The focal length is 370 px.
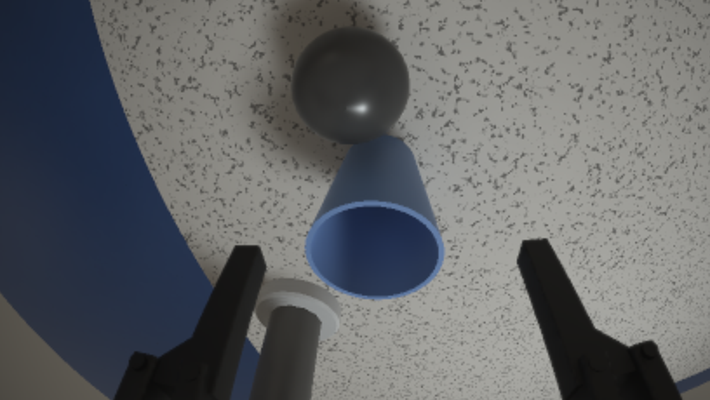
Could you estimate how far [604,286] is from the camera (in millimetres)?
331

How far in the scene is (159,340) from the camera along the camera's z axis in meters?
2.364

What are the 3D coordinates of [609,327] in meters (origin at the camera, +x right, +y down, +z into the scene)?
(0.330, 0.177, 0.381)

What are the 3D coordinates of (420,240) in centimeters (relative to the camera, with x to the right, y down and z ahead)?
(4.0, 2.5, 22.1)

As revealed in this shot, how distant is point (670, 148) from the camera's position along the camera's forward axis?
22.6 cm

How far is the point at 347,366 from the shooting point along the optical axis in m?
0.452

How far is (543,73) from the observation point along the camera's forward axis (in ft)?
0.689

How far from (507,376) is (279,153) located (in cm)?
44.2

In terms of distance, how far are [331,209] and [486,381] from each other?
1.442 ft

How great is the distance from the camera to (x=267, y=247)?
1.078 ft

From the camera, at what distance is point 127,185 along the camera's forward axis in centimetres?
149.0

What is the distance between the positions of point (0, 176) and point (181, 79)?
101.38 inches

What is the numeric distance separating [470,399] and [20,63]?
212.0cm

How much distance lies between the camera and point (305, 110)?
0.181 meters
